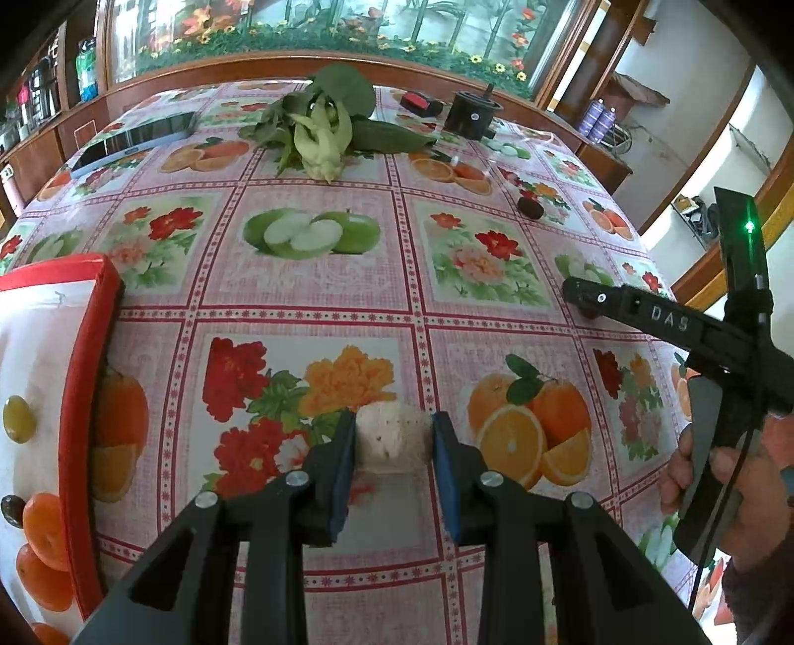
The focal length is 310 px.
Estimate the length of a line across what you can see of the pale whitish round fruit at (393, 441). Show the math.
True span ≈ 2.8 cm
Opposite edges: (393, 400), (394, 473)
Span in pixels = √((394 - 393)² + (473 - 400)²) = 73 px
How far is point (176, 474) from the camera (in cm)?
9.7
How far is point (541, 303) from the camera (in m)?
0.199
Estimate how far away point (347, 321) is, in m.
0.153
